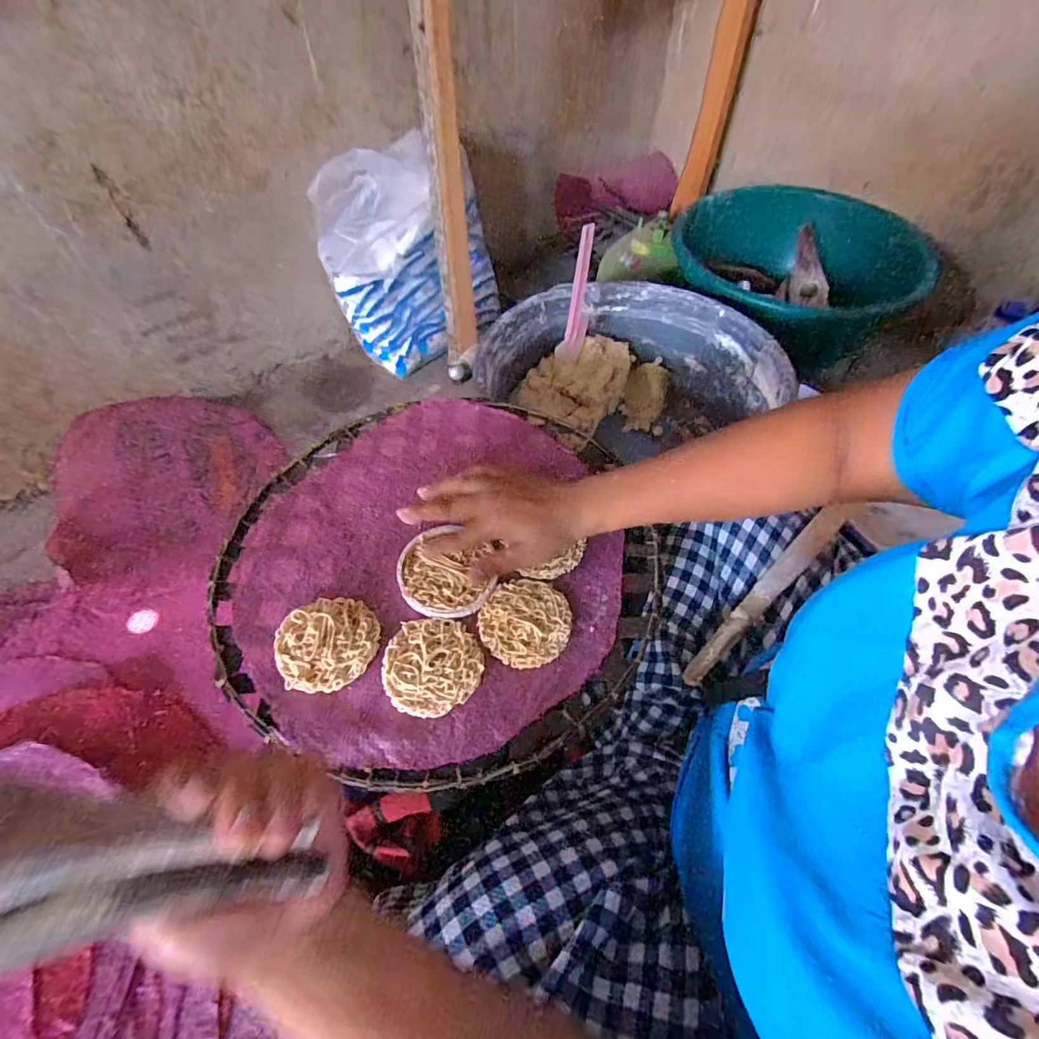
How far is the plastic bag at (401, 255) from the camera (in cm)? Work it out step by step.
Edge pixels: (355, 148), (428, 364)
Physical size ≈ 38.2 cm
Size in pixels = √((428 − 355)² + (364 − 148)²) = 228 px
Focal length ≈ 500 px
Depth = focal length × physical size ÷ size in pixels = 500 × 38.2 ÷ 228 = 83.8 cm
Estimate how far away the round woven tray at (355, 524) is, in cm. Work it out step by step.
Edge pixels: (207, 596), (659, 596)
Physical size ≈ 40.9 cm
Size in pixels = 659 − 207 = 452 px
Depth = focal length × physical size ÷ size in pixels = 500 × 40.9 ÷ 452 = 45.2 cm
